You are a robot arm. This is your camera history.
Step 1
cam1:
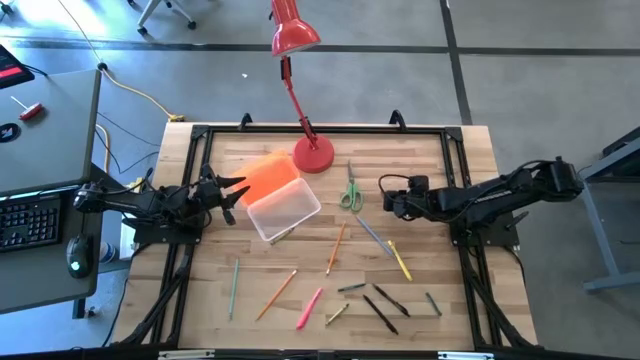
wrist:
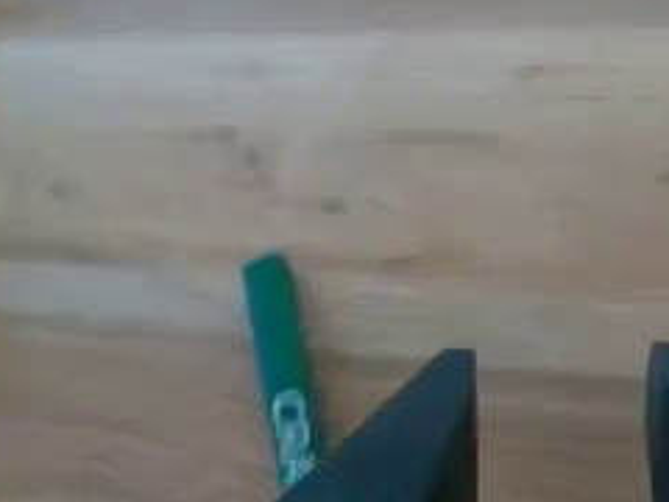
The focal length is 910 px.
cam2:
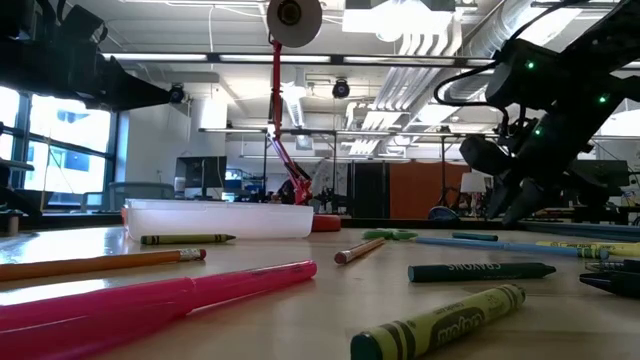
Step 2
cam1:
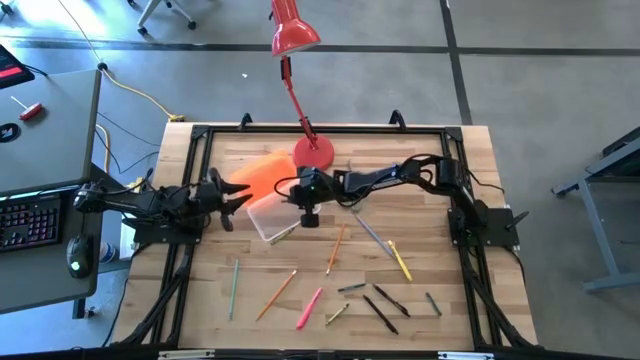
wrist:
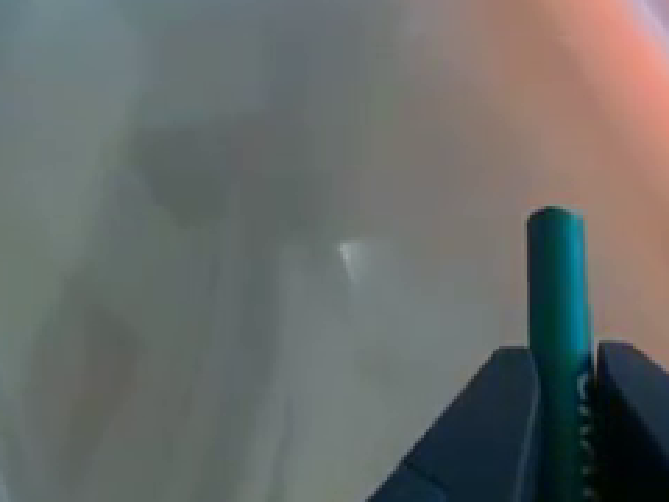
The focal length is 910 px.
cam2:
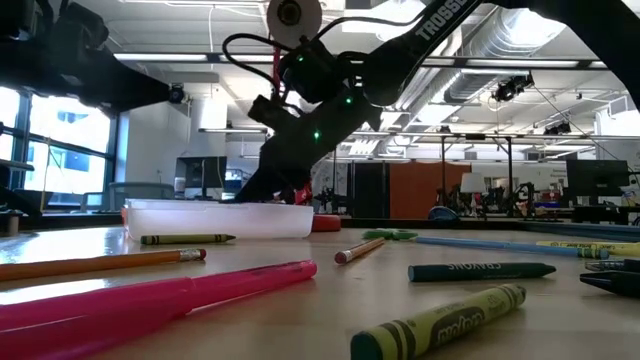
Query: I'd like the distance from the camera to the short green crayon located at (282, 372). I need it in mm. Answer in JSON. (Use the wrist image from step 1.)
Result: {"result_mm": 149}
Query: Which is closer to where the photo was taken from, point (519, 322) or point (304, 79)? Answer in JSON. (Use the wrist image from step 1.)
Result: {"result": "point (519, 322)"}
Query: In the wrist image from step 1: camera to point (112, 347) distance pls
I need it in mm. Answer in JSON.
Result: {"result_mm": 172}
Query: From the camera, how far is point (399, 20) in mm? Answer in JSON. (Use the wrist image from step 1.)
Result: {"result_mm": 169}
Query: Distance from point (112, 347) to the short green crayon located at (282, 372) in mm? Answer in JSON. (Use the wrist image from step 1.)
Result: {"result_mm": 39}
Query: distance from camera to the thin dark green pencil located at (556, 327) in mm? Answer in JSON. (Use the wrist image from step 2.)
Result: {"result_mm": 97}
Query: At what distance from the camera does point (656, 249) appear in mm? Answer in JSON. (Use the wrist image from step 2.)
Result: {"result_mm": 167}
